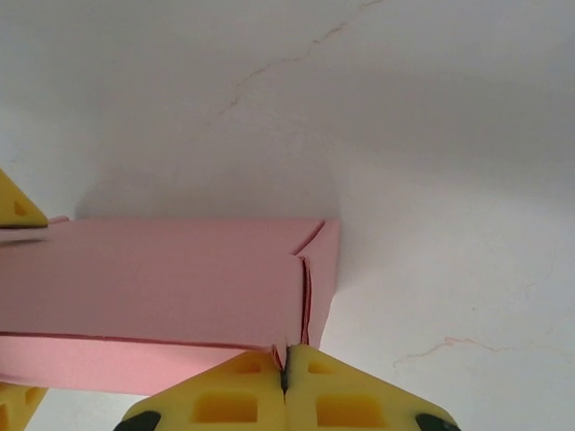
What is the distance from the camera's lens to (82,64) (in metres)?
0.23

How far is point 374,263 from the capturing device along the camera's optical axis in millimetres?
203

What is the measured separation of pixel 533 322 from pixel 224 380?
174 millimetres

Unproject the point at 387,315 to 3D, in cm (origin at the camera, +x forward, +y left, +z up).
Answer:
(20.2, -5.0, -5.0)

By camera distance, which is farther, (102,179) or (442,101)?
(102,179)

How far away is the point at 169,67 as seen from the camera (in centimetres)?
22.4

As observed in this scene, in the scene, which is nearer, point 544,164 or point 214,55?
point 544,164

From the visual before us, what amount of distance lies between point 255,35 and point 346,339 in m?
0.17

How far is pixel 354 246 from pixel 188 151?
104 millimetres

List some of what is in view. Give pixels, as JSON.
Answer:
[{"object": "box", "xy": [139, 280]}]

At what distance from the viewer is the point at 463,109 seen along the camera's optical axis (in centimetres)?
19.6

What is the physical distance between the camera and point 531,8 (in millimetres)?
191

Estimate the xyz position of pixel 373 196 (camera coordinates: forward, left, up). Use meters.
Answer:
(0.204, -0.043, 0.009)

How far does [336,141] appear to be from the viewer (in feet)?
0.68

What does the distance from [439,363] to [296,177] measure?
116 millimetres

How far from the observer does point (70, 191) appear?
0.771 feet

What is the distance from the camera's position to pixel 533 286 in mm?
190

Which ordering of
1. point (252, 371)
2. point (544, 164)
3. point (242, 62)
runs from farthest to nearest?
point (242, 62), point (544, 164), point (252, 371)
